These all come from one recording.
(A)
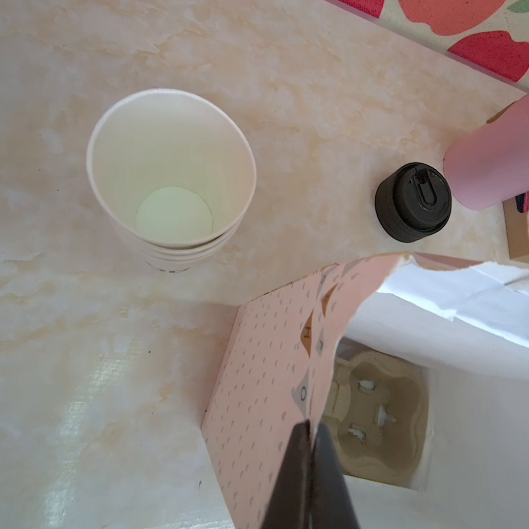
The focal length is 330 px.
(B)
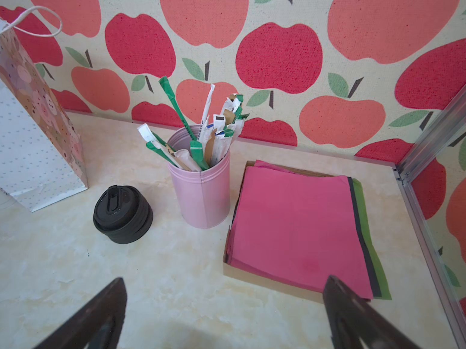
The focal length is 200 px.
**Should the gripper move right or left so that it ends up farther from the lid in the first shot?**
left

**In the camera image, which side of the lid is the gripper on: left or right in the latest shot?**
right

